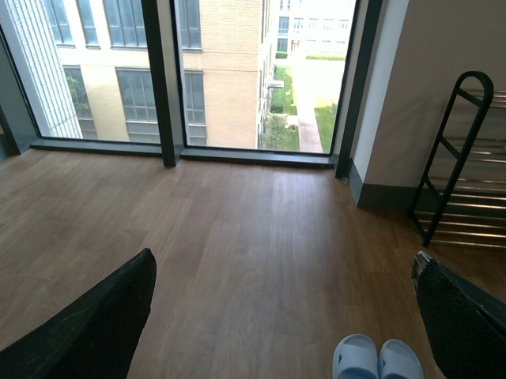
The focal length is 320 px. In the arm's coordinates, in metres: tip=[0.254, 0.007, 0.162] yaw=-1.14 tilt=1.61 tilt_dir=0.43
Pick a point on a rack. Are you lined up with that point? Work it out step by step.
Rack: at (457, 209)
Going straight down, the gripper lands at: (280, 260)
Offset right in the image ≈ 0.055 m
Offset up in the image ≈ 0.004 m
Image right, in the arm's axes = (cos(yaw), sin(yaw)) = (cos(-1.14), sin(-1.14)) = (0.418, -0.909)
Image up, in the arm's axes = (-sin(yaw), cos(yaw)) = (0.909, 0.418)
Move = offset right × image right + offset up × image up = 0.055 × (0.418, -0.909) + 0.004 × (0.909, 0.418) = (0.027, -0.048) m
Goal = tip + move = (0.254, 0.007) + (0.027, -0.048) = (0.281, -0.041) m
Length of the move = √(0.027² + (-0.048)²) = 0.055 m
Lined up (within 0.02 m)? 0.055 ≥ 0.02, so no
